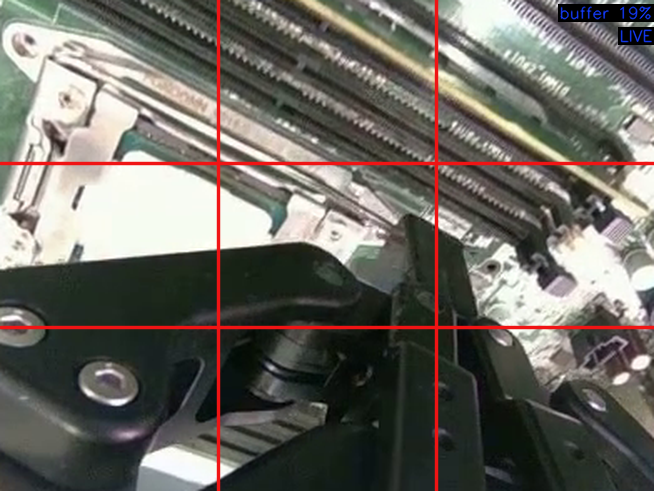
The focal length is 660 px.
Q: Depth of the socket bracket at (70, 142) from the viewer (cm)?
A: roughly 16.1 centimetres
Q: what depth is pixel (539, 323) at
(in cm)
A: roughly 19.6 centimetres
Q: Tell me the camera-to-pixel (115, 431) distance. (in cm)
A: roughly 6.7 centimetres
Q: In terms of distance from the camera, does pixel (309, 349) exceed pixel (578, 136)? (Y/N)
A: N
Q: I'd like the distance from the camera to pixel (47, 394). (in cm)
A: roughly 6.7 centimetres
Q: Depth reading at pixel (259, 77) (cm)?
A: roughly 15.3 centimetres
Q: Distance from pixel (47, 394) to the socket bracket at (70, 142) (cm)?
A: roughly 10.8 centimetres
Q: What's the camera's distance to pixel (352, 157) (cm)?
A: roughly 16.6 centimetres
